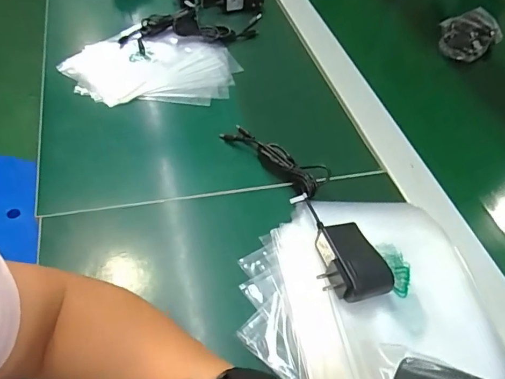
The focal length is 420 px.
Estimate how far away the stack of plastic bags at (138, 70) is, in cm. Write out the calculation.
Endpoints: (57, 70), (241, 68)
Physical span ≈ 26.8 cm
Apparent span = √((241 − 57)² + (70 − 68)²) = 184 px
Depth = focal length × physical span ÷ apparent span = 420 × 26.8 ÷ 184 = 61.2 cm
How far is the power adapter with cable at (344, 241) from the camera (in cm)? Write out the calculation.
Endpoints: (240, 127), (367, 298)
Physical span ≈ 22.5 cm
Apparent span = √((367 − 240)² + (298 − 127)²) = 213 px
Depth = focal length × physical span ÷ apparent span = 420 × 22.5 ÷ 213 = 44.4 cm
